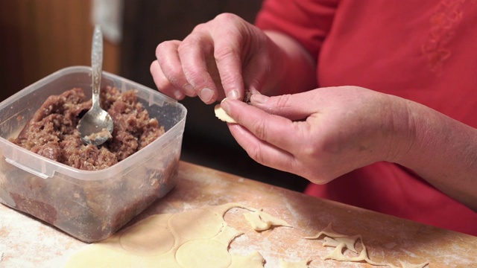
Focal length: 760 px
The distance separating the metal spoon at (95, 116) and the cut-out dough scrap at (264, 220) is roughly 196 millimeters.
The object referred to as the cut-out dough scrap at (264, 220) is roughly 47 millimeters long.
Judging by eye, the metal spoon is 758 millimeters from the camera.
